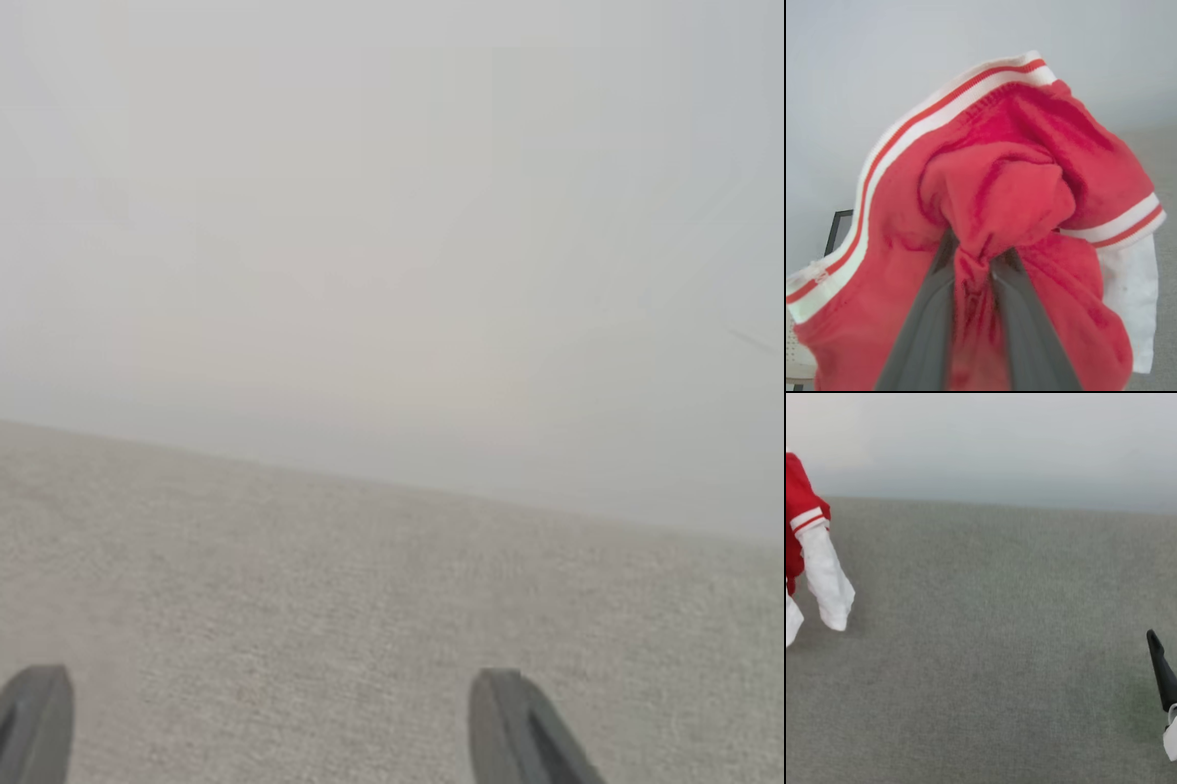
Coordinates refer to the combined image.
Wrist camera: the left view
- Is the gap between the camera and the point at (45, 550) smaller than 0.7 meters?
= yes
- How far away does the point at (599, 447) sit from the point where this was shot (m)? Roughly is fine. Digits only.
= 0.58
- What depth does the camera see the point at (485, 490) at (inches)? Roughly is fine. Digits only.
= 24
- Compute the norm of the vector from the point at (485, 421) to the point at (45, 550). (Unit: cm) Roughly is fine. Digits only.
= 30
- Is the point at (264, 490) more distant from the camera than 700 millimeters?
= no
